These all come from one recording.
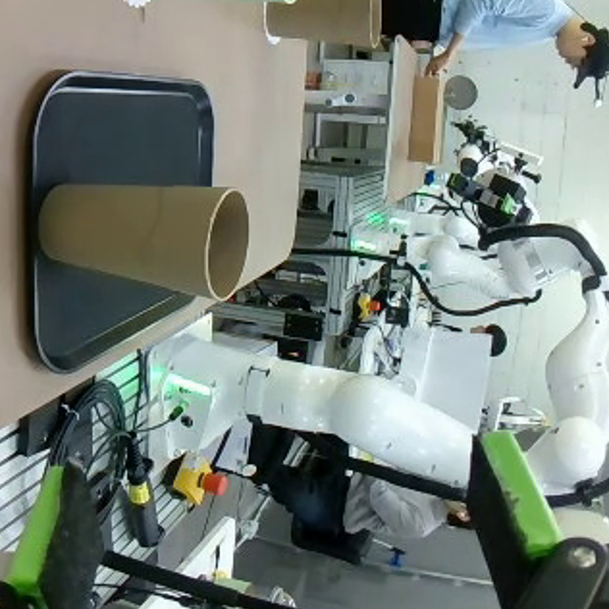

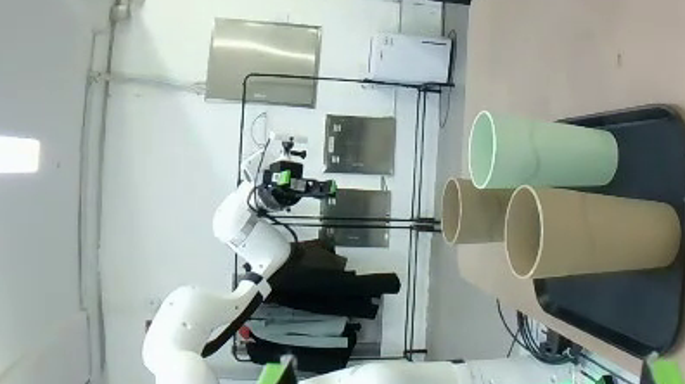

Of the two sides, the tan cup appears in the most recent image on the right.
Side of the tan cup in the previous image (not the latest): left.
